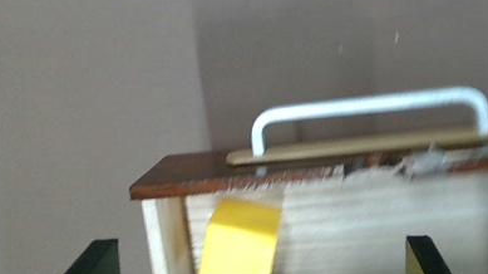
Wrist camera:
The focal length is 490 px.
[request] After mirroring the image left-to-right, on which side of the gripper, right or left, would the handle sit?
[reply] left
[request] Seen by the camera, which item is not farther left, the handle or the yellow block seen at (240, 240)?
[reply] the handle
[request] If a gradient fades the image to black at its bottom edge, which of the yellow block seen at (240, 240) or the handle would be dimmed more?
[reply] the yellow block
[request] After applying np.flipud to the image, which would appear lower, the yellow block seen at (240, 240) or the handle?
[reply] the handle
